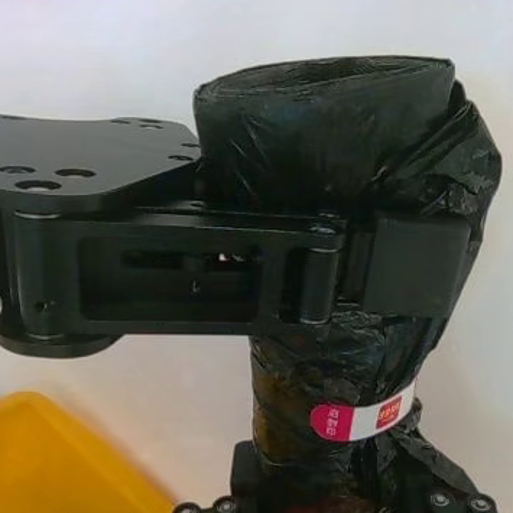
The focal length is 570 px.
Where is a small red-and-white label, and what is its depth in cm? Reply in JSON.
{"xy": [335, 421], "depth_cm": 13.9}
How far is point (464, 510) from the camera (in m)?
0.141
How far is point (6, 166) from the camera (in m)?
0.103
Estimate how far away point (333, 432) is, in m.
0.141
